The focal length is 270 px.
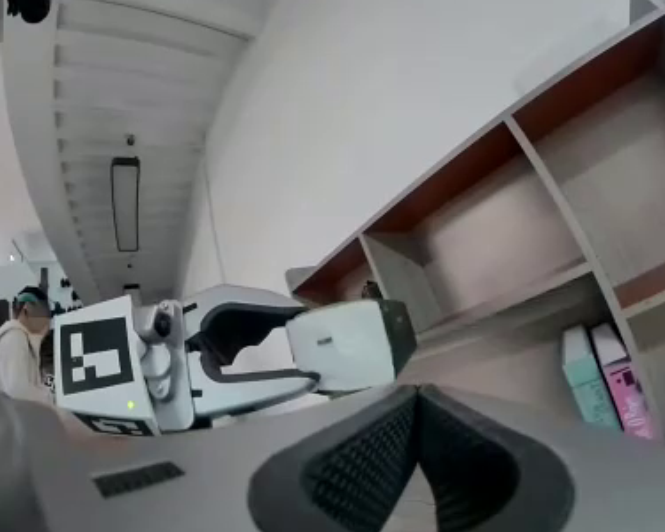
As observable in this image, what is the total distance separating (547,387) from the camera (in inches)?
13.54

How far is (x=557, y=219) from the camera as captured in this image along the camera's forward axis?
0.31m

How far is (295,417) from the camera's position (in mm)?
85

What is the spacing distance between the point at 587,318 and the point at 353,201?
22.88 inches

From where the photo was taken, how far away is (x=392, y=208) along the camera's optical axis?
429mm

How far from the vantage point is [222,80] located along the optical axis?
1659 millimetres

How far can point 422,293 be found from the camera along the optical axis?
499 millimetres

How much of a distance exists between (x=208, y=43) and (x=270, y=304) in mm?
1933

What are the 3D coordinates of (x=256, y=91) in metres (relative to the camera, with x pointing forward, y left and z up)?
(1.213, 0.416, 0.834)

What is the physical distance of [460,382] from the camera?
487 mm

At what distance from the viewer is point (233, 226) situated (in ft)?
4.85

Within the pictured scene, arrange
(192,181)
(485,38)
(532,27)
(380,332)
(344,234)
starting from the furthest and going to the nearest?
(192,181)
(344,234)
(485,38)
(532,27)
(380,332)

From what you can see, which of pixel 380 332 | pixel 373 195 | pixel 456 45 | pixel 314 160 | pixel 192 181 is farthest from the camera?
pixel 192 181

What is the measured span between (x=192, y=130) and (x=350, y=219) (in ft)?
6.40

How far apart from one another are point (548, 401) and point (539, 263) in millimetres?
256

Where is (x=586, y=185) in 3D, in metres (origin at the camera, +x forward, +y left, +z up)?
(0.269, -0.365, 0.122)

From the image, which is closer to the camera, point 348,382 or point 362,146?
point 348,382

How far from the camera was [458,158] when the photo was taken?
329 millimetres

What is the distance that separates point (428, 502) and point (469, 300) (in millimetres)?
433

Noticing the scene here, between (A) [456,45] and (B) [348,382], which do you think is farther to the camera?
(A) [456,45]

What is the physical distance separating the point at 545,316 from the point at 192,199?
2705 mm

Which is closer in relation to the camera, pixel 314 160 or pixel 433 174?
pixel 433 174

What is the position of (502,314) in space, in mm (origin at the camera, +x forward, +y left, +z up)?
(399, -290, -90)
